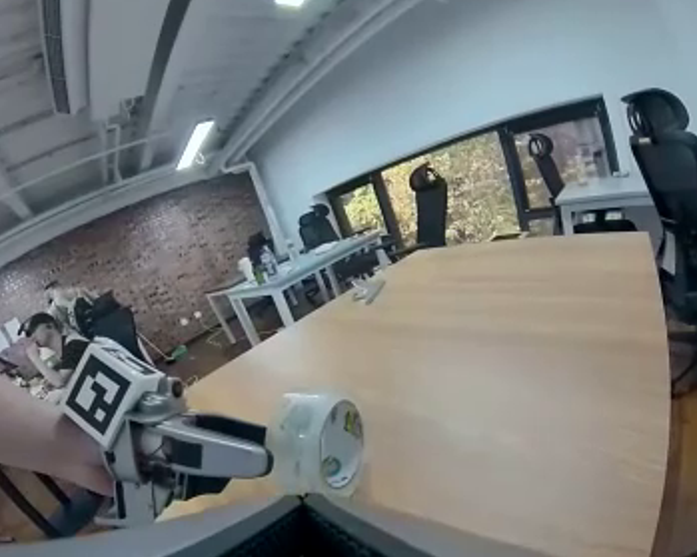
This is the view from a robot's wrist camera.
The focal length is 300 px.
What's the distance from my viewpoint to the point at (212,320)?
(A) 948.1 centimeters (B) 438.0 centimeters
(B)
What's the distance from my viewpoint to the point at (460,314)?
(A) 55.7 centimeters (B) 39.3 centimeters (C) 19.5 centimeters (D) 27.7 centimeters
(A)
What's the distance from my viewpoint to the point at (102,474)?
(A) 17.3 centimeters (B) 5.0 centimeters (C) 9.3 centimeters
(A)
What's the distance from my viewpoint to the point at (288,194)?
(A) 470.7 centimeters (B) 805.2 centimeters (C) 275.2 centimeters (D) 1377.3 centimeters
(A)
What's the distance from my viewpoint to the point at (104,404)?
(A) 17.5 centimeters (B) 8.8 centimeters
(A)
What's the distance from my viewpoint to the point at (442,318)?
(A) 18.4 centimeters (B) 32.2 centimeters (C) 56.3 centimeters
(C)
